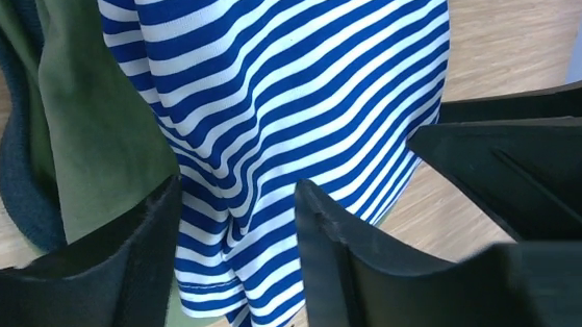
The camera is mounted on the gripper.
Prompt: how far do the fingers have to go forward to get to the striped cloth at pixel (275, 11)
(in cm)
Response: In the gripper's forward direction, the gap from the tips to the striped cloth at pixel (275, 11) measures 3cm.

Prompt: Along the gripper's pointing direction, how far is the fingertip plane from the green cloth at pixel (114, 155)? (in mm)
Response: The approach depth from the fingertips to the green cloth at pixel (114, 155) is about 6mm.

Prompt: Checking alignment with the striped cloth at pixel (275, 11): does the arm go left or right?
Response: Compared with the jaws, the striped cloth at pixel (275, 11) is off to the right.

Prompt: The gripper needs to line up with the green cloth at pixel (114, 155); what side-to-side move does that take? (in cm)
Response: Centering the tool tip on the green cloth at pixel (114, 155) calls for a sideways translation of 4cm to the left.

